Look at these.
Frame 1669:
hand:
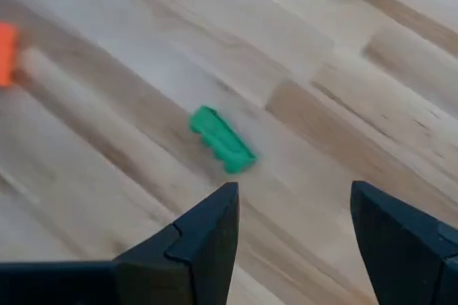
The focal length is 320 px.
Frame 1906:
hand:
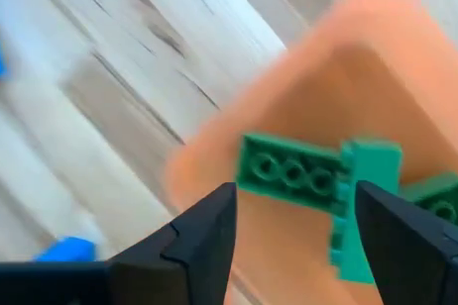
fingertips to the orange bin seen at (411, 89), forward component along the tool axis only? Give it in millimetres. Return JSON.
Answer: {"answer_mm": 85}
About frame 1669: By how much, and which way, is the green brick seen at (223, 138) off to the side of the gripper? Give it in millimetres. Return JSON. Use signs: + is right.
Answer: {"right_mm": -50}
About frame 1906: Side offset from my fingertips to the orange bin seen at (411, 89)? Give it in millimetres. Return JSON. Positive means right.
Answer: {"right_mm": 71}
